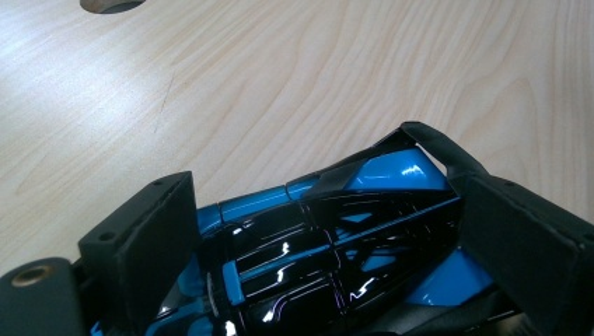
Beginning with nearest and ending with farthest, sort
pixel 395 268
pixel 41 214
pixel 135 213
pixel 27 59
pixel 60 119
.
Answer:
pixel 135 213 < pixel 395 268 < pixel 41 214 < pixel 60 119 < pixel 27 59

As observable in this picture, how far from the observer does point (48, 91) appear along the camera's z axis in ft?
0.553

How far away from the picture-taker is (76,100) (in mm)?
165

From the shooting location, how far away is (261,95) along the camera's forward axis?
0.552 ft

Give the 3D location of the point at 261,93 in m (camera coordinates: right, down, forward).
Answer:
(-0.020, -0.042, 0.170)

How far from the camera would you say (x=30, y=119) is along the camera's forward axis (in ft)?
0.515

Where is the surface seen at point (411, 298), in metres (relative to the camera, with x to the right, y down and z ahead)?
(0.032, 0.036, 0.084)

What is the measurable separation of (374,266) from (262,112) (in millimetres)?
103

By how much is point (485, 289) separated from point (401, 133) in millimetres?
58

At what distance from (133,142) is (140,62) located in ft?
0.206

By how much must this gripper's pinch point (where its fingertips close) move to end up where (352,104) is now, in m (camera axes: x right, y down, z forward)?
(0.020, -0.042, 0.052)

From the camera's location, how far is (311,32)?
0.659 ft

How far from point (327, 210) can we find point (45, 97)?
172 millimetres

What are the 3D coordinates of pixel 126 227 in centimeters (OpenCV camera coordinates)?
(-3.5, 1.2, 6.1)

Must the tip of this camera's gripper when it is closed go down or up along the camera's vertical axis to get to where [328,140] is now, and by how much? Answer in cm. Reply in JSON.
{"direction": "up", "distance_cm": 2.1}

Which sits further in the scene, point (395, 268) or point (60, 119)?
point (60, 119)

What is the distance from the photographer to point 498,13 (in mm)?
217

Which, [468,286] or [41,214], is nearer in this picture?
[468,286]

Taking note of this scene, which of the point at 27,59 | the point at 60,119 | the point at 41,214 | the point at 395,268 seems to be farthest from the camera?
the point at 27,59

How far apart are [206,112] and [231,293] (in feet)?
0.353

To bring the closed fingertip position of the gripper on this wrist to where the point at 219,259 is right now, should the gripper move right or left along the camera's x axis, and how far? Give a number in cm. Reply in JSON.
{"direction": "left", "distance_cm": 3.0}

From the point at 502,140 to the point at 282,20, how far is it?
15.5cm

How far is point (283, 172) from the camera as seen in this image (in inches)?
5.55

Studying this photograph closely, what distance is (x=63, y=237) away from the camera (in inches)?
4.85

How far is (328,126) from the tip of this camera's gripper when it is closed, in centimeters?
5.2

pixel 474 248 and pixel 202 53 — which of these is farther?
pixel 202 53

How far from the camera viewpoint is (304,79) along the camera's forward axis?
17.6 centimetres
